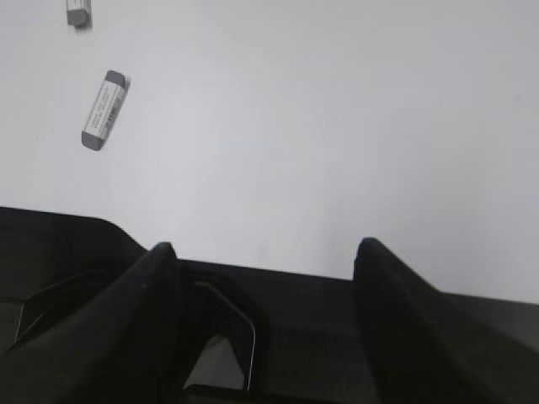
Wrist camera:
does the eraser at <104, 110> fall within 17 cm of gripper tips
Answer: No
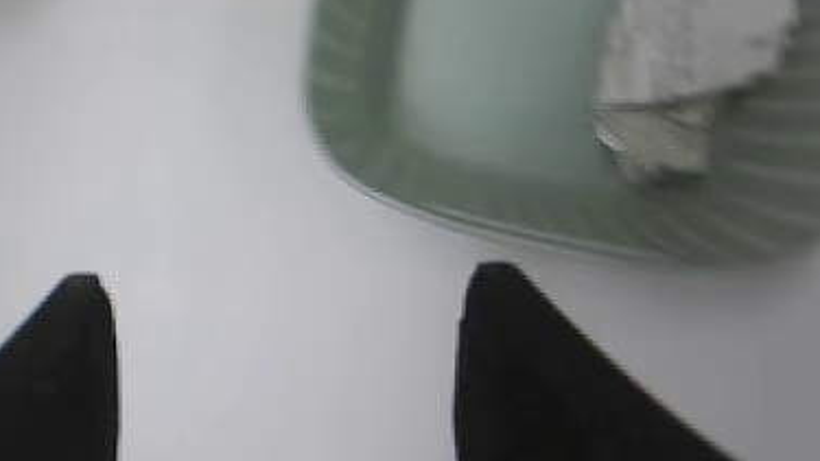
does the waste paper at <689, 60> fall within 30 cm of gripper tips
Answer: Yes
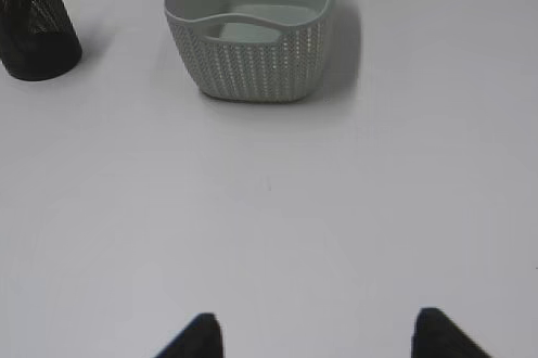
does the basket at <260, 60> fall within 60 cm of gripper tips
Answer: Yes
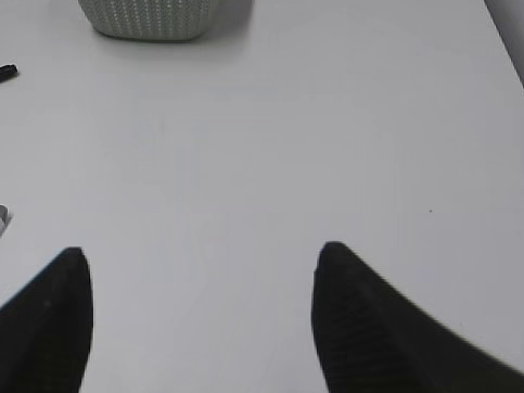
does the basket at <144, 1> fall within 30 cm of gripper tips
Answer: No
